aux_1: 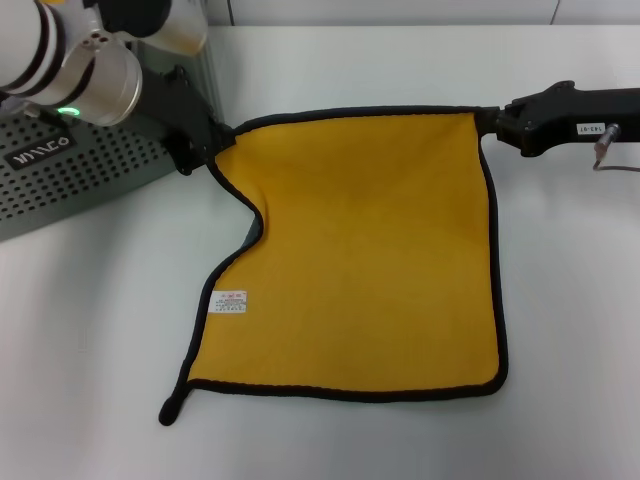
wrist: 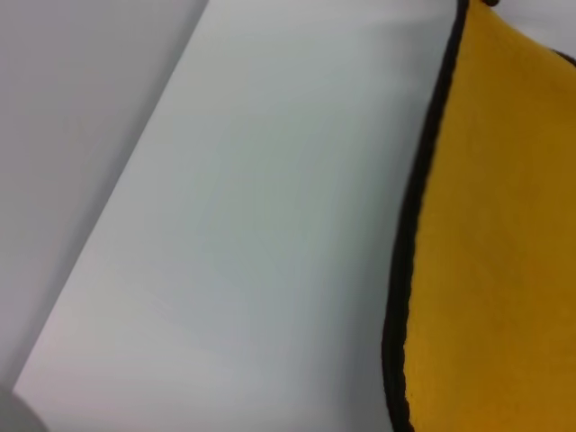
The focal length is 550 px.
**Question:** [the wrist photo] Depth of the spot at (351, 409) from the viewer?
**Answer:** 0.269 m

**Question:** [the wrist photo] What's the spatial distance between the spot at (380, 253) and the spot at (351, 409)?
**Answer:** 0.085 m

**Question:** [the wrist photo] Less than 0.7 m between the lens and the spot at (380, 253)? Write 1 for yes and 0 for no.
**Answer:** 1

